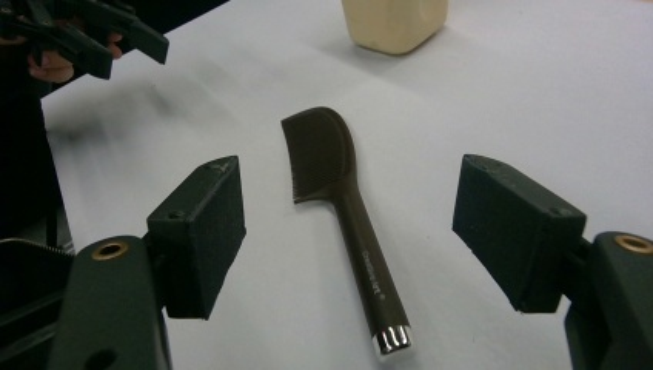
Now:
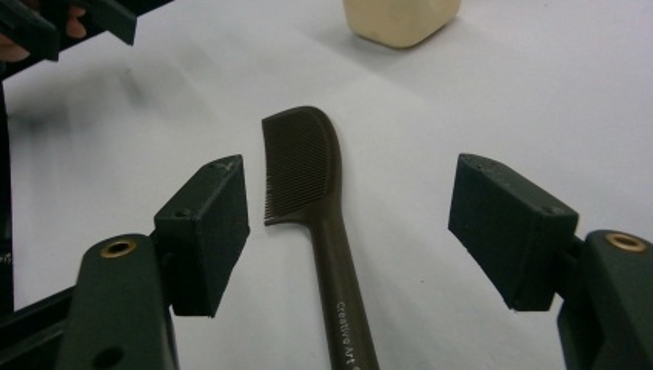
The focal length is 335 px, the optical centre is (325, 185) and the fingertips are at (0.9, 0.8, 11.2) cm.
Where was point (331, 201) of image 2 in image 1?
[350, 178]
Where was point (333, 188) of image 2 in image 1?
[350, 170]
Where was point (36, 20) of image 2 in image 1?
[94, 46]
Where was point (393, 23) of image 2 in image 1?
[390, 33]
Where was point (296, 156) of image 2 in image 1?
[315, 148]
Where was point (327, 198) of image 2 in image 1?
[345, 177]
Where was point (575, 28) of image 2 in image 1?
[549, 32]
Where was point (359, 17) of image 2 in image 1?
[360, 29]
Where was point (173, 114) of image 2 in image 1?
[199, 121]
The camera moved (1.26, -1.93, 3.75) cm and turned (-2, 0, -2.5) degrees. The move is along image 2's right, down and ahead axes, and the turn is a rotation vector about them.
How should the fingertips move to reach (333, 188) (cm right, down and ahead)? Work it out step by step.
Match in image 1: (350, 170)
Lens distortion: small
With the camera's turn undone = (350, 170) rotated by (2, 0, 2.5) degrees = (351, 159)
Parallax in y = 159 − 188 = -29 px
Pixels from centre = 159 − 185 = -26 px
Depth = (focal length × move down − pixels from centre × move ahead) / parallax = (335 × (-1.93) − (-26) × 3.75) / (-29) = (-646.55 − (-97.5)) / (-29) = -549.05 / (-29) = 18.9 cm
Right of the camera = (x − centre x) × depth / focal length = (333 − 325) × 18.9 / 335 = 0.5 cm
Down from the camera = (y − centre y) × depth / focal length = (188 − 185) × 18.9 / 335 = 0.2 cm
From the fingertips = (right, down, depth) − fingertips = (0.5, 0.2, 18.9) − (0.9, 0.8, 11.2) = (-0.4, -0.6, 7.7) cm
Would the fingertips close on that exact spot? no
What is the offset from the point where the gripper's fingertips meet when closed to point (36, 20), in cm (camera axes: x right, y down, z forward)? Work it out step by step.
Match in image 1: (94, 46)
Lens distortion: small
With the camera's turn undone = (94, 46) rotated by (2, 0, 2.5) degrees = (97, 22)
Parallax in x = 97 − 36 = 61 px
Pixels from centre = 97 − 325 = -228 px
Depth = (focal length × move right − pixels from centre × move ahead) / parallax = (335 × 1.26 − (-228) × 3.75) / 61 = (422.1 − (-855)) / 61 = 1277.1 / 61 = 20.9 cm
Right of the camera = (x − centre x) × depth / focal length = (36 − 325) × 20.9 / 335 = -18.0 cm
Down from the camera = (y − centre y) × depth / focal length = (20 − 185) × 20.9 / 335 = -10.3 cm
From the fingertips = (right, down, depth) − fingertips = (-18.0, -10.3, 20.9) − (0.9, 0.8, 11.2) = (-18.9, -11.1, 9.7) cm
Would the fingertips close on that exact spot? no
